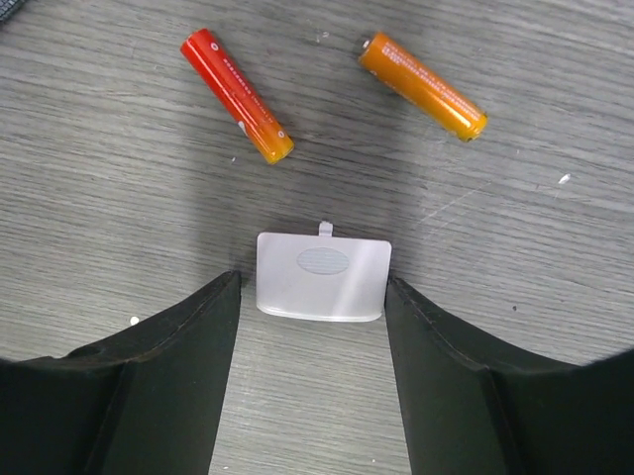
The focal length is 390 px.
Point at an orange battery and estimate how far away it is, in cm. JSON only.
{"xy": [203, 51], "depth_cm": 10.9}
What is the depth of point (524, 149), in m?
0.127
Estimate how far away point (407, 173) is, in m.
0.132
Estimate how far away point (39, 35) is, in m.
0.117
